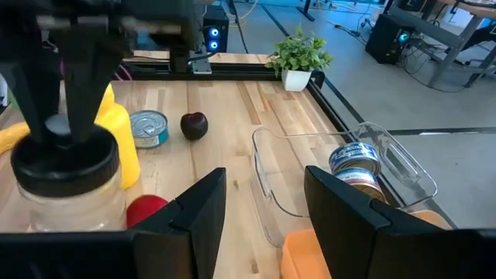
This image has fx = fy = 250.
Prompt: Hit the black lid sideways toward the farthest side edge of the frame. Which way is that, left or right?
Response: right

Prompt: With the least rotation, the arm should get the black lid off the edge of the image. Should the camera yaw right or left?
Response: right

